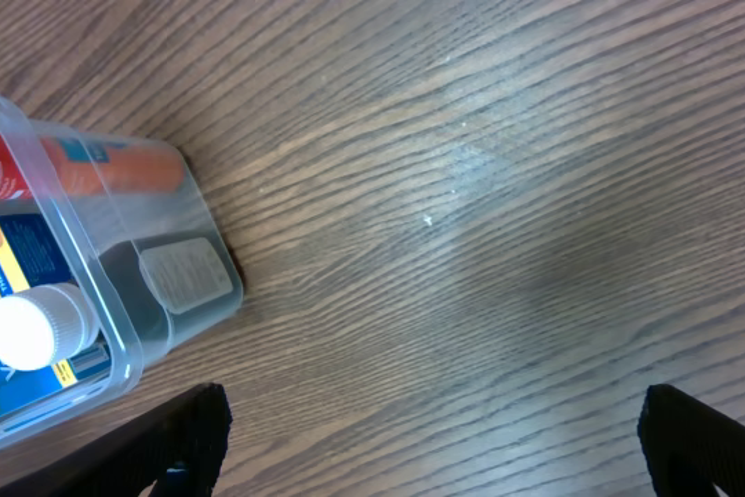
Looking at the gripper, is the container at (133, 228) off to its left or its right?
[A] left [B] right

[A] left

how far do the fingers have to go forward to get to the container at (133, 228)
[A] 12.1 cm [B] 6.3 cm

[A] 12.1 cm

